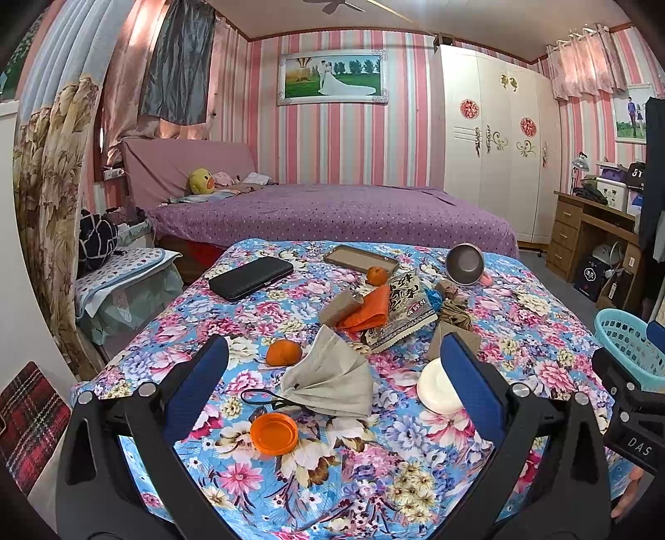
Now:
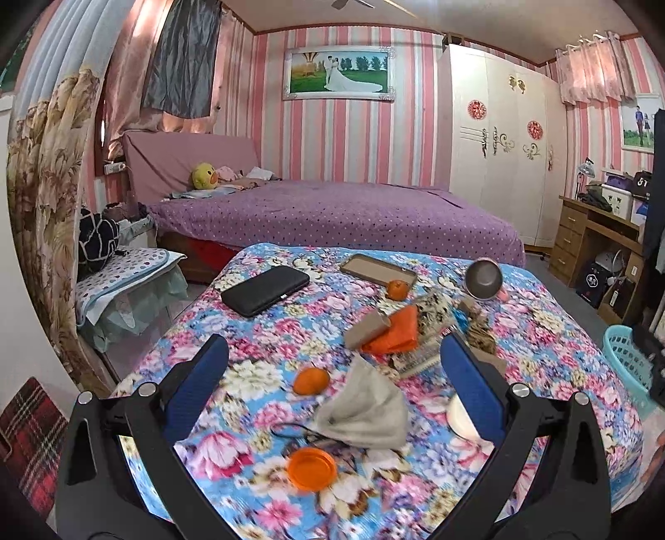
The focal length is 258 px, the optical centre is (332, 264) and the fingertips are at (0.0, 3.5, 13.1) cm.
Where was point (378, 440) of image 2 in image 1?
[341, 407]
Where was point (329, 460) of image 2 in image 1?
[292, 425]
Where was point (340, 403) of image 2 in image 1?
[304, 369]
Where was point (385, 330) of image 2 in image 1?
[357, 308]
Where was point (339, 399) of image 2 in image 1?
[304, 365]
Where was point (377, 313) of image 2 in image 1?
[350, 293]
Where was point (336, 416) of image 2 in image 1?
[300, 381]
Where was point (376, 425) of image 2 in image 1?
[339, 392]
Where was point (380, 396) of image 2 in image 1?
[345, 365]
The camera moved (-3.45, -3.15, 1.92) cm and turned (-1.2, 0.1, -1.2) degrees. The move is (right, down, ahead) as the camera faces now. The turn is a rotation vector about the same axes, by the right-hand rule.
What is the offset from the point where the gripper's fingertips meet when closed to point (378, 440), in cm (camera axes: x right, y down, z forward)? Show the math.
Match in image 1: (341, 407)
Lens distortion: too large to triangulate
Estimated depth ≈ 18.0 cm
Right of the camera ≈ 3.9 cm
Down from the camera ≈ 15.1 cm
Offset = (right, down, depth) − fingertips = (3.9, 15.1, 18.0) − (0.0, 3.5, 13.1) = (3.9, 11.6, 4.9) cm
Between the fingers? no
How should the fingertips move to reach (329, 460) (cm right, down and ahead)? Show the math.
Match in image 1: (292, 425)
Lens distortion: too large to triangulate
Estimated depth ≈ 16.5 cm
Right of the camera ≈ -0.2 cm
Down from the camera ≈ 16.0 cm
Offset = (right, down, depth) − fingertips = (-0.2, 16.0, 16.5) − (0.0, 3.5, 13.1) = (-0.2, 12.5, 3.4) cm
Between the fingers? no
